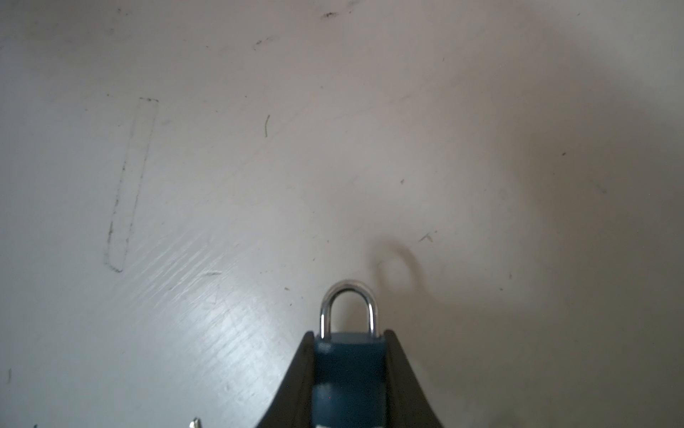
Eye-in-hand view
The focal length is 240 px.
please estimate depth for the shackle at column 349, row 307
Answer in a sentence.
From the viewpoint of this photo, the shackle at column 349, row 307 is 115 millimeters away.
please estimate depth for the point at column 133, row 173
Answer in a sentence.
From the viewpoint of this photo, the point at column 133, row 173 is 131 millimeters away.
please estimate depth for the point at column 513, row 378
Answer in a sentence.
From the viewpoint of this photo, the point at column 513, row 378 is 108 millimeters away.
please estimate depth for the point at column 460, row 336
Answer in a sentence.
From the viewpoint of this photo, the point at column 460, row 336 is 112 millimeters away.
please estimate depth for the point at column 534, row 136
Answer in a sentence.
From the viewpoint of this photo, the point at column 534, row 136 is 122 millimeters away.
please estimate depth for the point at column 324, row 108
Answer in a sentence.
From the viewpoint of this photo, the point at column 324, row 108 is 130 millimeters away.
